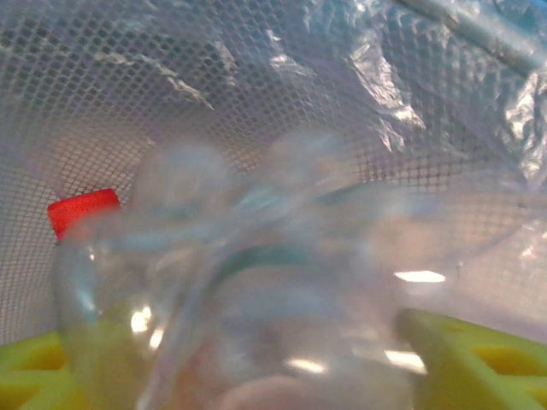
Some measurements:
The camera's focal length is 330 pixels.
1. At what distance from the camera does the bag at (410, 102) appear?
9.6 cm
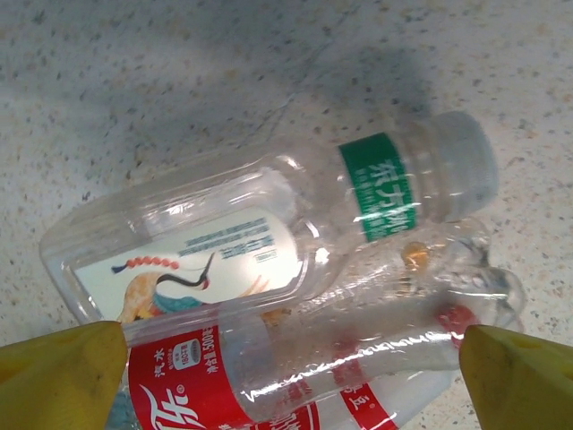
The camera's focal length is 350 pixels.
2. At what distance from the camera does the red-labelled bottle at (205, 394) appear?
14.0 cm
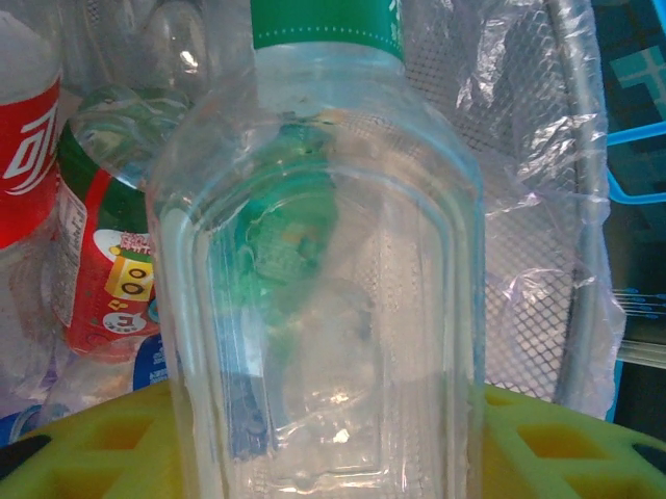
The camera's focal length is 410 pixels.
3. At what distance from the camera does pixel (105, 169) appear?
12.0 cm
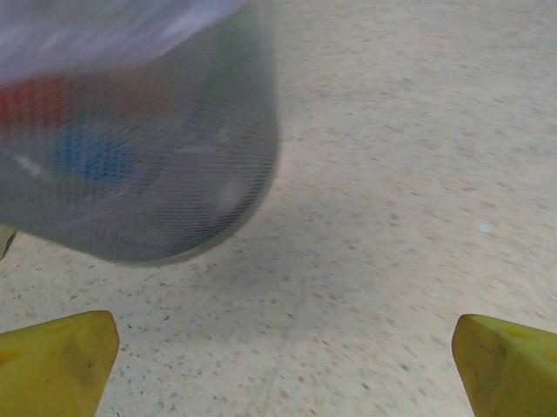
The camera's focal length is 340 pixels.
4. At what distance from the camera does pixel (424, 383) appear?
21.0 cm
